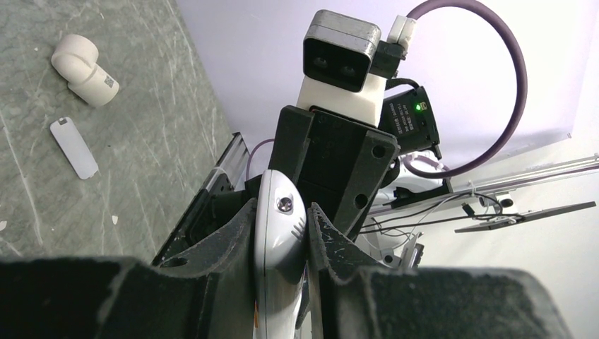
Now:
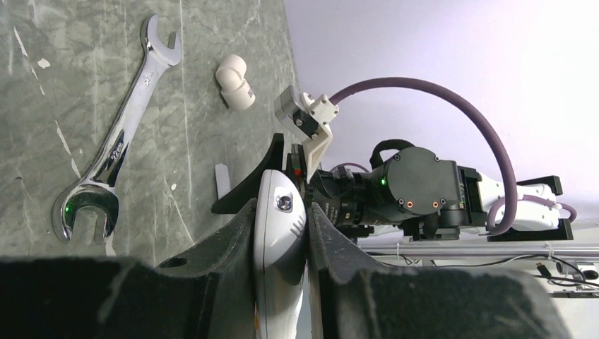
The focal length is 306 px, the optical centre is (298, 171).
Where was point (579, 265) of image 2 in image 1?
[497, 196]
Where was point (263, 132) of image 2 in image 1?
[153, 123]
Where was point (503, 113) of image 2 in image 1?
[416, 61]
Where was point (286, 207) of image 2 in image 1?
moved
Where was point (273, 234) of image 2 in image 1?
moved
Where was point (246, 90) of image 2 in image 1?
[102, 79]
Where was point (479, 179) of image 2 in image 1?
hidden
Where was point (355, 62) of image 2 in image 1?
[257, 24]
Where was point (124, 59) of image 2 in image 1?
out of view
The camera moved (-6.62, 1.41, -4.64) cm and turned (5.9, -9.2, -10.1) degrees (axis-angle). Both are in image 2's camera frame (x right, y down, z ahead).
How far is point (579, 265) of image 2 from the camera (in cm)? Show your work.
Same point in image 1: (497, 196)
Lens distortion: small
With the camera's turn undone = (497, 196) rotated by (-5.9, 9.2, 10.1) degrees = (569, 278)
Parallax in y = 278 - 265 = 13 px
Pixels from centre = 278 - 171 = 107 px
Depth = (focal length · move down - pixels from centre · move ahead) / parallax = (306 · 1.41 - 107 · (-4.64)) / 13 = (431.46 - (-496.48)) / 13 = 927.94 / 13 = 71.4 cm
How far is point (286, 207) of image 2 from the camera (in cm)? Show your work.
Same point in image 1: it moved, so can't triangulate
Depth by eye ≈ 11.4 cm
